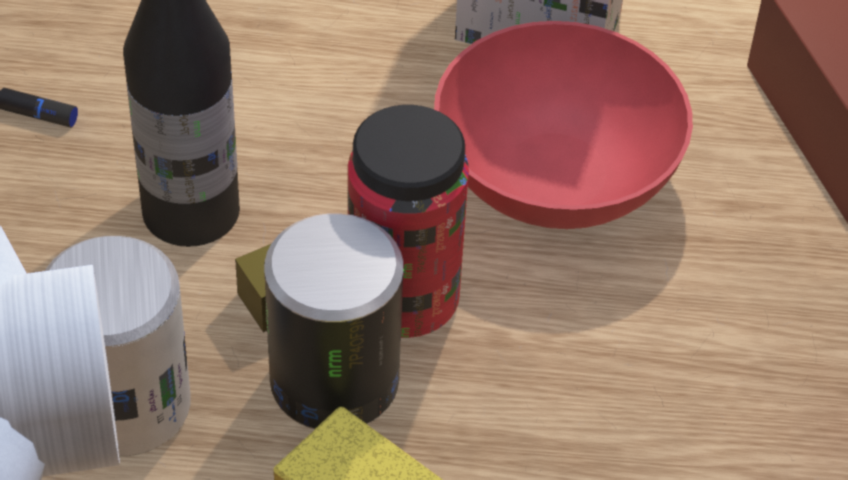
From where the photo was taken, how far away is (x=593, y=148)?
4.155 ft

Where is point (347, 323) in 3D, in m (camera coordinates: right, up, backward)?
(-0.040, -0.044, -1.047)

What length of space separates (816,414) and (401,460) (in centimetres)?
24.8

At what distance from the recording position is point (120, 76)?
51.17 inches

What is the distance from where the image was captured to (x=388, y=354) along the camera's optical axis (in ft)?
3.583

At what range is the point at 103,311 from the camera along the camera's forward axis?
103.8 cm

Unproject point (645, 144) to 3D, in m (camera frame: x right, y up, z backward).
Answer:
(0.139, 0.060, -1.252)

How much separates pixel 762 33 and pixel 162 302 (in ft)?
1.512

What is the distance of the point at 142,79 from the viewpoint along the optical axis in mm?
1107

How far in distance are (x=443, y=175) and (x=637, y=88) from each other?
23.6 centimetres

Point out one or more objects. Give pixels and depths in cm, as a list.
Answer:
- battery [38,107]: 126.2 cm
- can [333,318]: 104.4 cm

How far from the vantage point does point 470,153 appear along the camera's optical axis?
1.245 meters

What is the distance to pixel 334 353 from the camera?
3.496 ft

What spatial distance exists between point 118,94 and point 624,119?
1.066 feet

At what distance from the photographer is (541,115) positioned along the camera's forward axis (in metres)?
1.279

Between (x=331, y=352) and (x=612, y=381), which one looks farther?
(x=612, y=381)

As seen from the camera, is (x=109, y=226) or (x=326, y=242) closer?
(x=326, y=242)

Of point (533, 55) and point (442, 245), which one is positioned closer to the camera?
point (442, 245)
